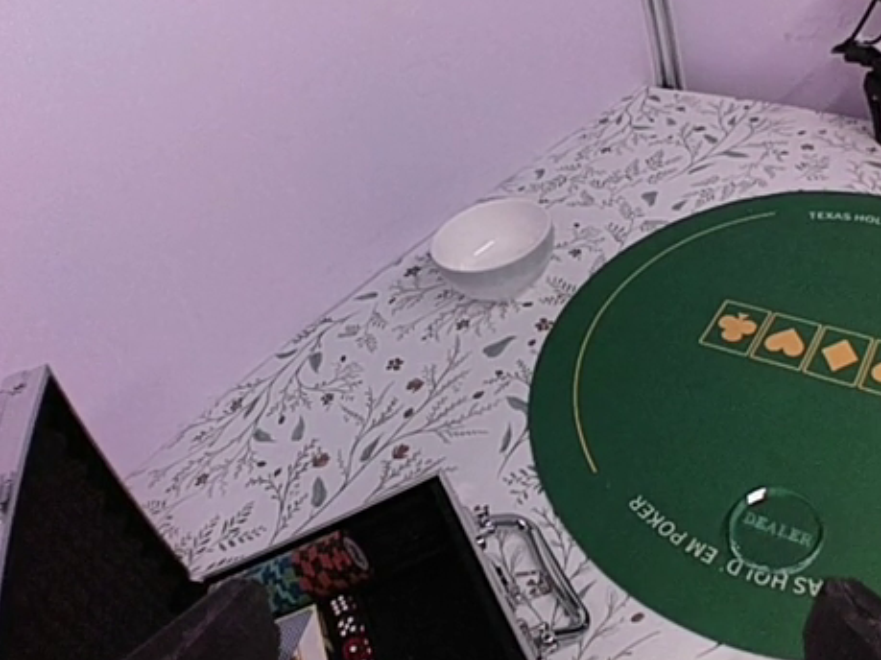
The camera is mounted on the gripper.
the case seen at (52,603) vertical displacement from end effector boresight, wrist camera	13.7 cm down.
lateral correction for the case	Left.
the case distance along gripper axis	7.4 cm.
